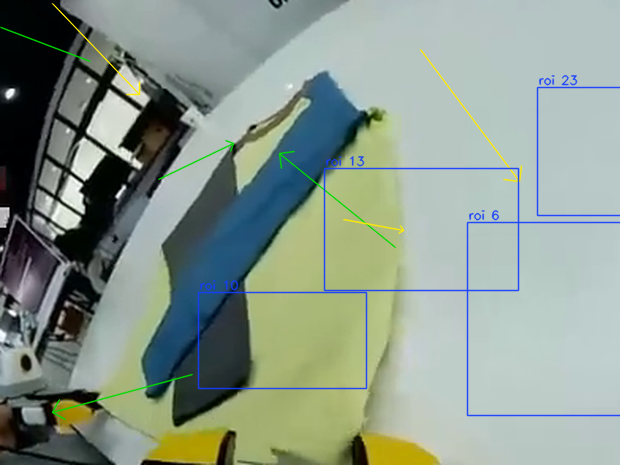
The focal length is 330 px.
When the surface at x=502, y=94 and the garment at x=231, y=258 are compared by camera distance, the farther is the garment at x=231, y=258.
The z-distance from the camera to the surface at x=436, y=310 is 13.2 centimeters.
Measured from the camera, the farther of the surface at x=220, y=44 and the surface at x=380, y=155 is the surface at x=220, y=44.
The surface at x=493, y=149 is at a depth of 16.2 centimeters.
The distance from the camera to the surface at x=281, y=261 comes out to 23.3 centimeters.
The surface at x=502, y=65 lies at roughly 19.6 centimeters from the camera.
